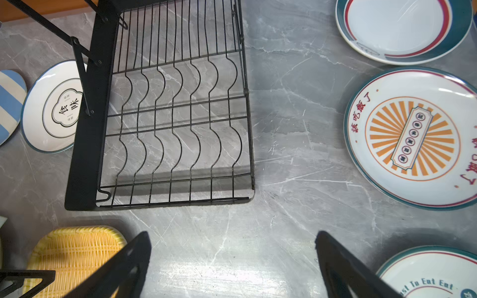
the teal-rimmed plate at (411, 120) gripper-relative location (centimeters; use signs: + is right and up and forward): 28.3, 0.2, 19.5
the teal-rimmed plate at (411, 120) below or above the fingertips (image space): above
